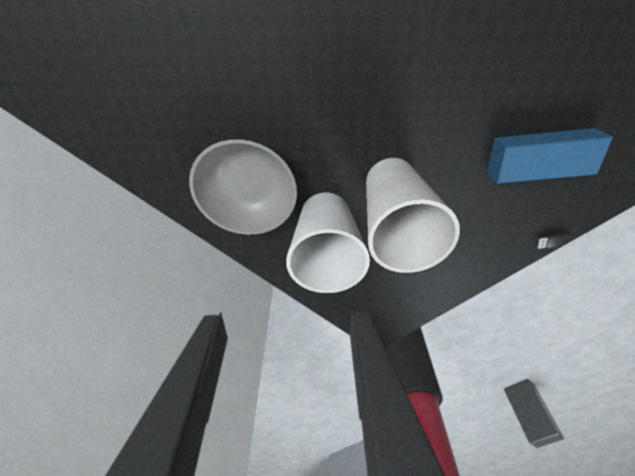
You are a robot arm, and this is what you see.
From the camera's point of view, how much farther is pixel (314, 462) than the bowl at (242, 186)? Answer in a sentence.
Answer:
Pixel (314, 462) sits deeper in the scene than the bowl at (242, 186), by 193cm.
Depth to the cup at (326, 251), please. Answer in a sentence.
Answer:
The camera depth at the cup at (326, 251) is 36cm.
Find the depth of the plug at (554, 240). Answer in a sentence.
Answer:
The plug at (554, 240) lies at roughly 38cm from the camera.
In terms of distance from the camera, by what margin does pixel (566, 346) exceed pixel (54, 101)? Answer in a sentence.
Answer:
The front-to-back separation from pixel (54, 101) back to pixel (566, 346) is 124cm.
